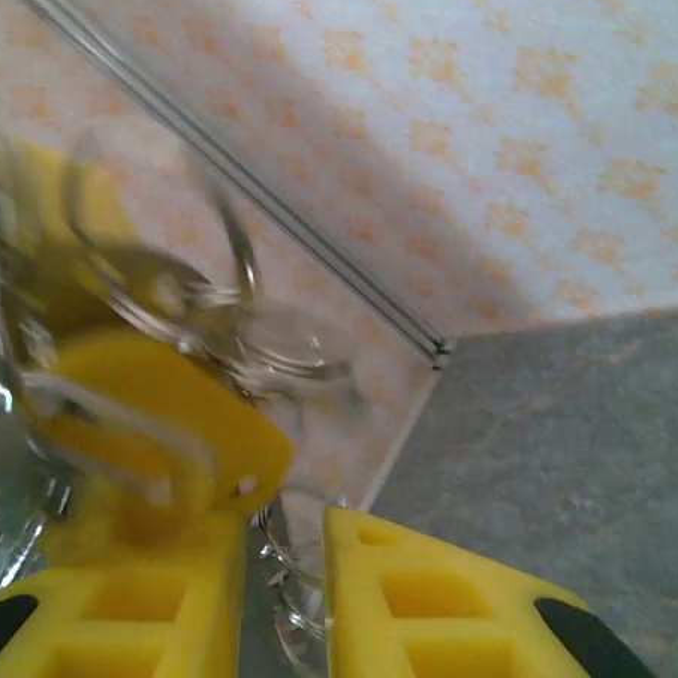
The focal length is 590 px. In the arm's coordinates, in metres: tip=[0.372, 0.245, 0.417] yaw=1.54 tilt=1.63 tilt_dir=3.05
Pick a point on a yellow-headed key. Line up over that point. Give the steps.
Yellow-headed key: pixel (165, 409)
Where the gripper would land: right of the picture
Offset right in the picture ≈ 0.010 m (measured parallel to the ground, though from here the point appears left of the landing spot)
Offset up in the picture ≈ -0.011 m
Picture right, in the arm's axes = (cos(yaw), sin(yaw)) = (cos(1.54), sin(1.54)) = (0.031, 1.000)
Picture up, in the arm's axes = (-sin(yaw), cos(yaw)) = (-1.000, 0.031)
Move = offset right × picture right + offset up × picture up = 0.010 × (0.031, 1.000) + (-0.011) × (-1.000, 0.031) = (0.011, 0.010) m
Target = tip + move = (0.372, 0.245) + (0.011, 0.010) = (0.383, 0.255) m
Length of the move = √(0.011² + 0.010²) = 0.015 m
Already lined up (within 0.02 m)? 0.015 < 0.02, so yes
